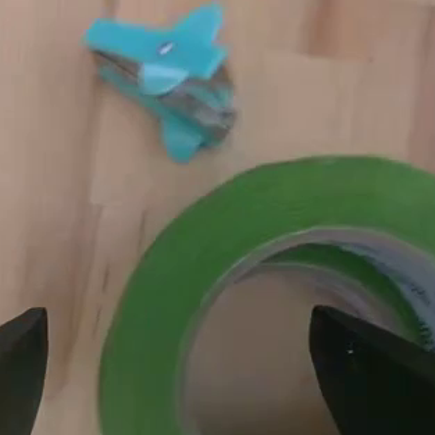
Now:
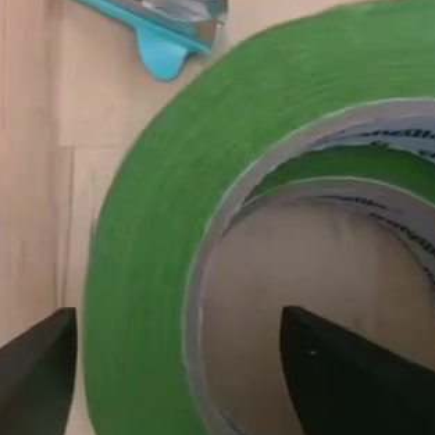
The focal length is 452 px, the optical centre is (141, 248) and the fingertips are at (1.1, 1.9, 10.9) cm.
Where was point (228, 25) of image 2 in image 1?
[235, 134]
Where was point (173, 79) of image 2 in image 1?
[185, 163]
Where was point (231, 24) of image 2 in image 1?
[237, 127]
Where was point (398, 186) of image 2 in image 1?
[353, 280]
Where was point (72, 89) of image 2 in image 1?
[105, 156]
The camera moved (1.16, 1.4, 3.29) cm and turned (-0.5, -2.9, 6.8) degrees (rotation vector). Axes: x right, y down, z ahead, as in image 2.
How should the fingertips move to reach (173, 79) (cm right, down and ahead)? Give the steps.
Same point in image 1: (185, 163)
Lens distortion: small
With the camera's turn undone = (185, 163) rotated by (0.5, 2.9, -6.8) degrees = (198, 152)
Disparity in y = 152 - 79 = 73 px
Pixels from centre = 152 - 248 = -96 px
Depth = (focal length * move down - pixels from centre * move ahead) / disparity = (452 * 1.4 - (-96) * 3.29) / 73 = (632.8 - (-315.84)) / 73 = 948.64 / 73 = 13.0 cm
Right of the camera = (x - centre x) * depth / focal length = (173 - 141) * 13.0 / 452 = 0.9 cm
Down from the camera = (y - centre y) * depth / focal length = (79 - 248) * 13.0 / 452 = -4.9 cm
Offset = (right, down, depth) - fingertips = (0.9, -4.9, 13.0) - (1.1, 1.9, 10.9) = (-0.2, -6.8, 2.1) cm
Would closing now pinch that exact spot? no
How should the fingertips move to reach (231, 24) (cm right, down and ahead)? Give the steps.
Same point in image 1: (237, 127)
Lens distortion: small
With the camera's turn undone = (237, 127) rotated by (0.5, 2.9, -6.8) degrees = (246, 109)
Disparity in y = 109 - 24 = 85 px
Pixels from centre = 109 - 248 = -139 px
Depth = (focal length * move down - pixels from centre * move ahead) / disparity = (452 * 1.4 - (-139) * 3.29) / 85 = (632.8 - (-457.31)) / 85 = 1090.11 / 85 = 12.8 cm
Right of the camera = (x - centre x) * depth / focal length = (231 - 141) * 12.8 / 452 = 2.5 cm
Down from the camera = (y - centre y) * depth / focal length = (24 - 248) * 12.8 / 452 = -6.3 cm
Offset = (right, down, depth) - fingertips = (2.5, -6.3, 12.8) - (1.1, 1.9, 10.9) = (1.4, -8.2, 1.9) cm
Would closing now pinch that exact spot? no
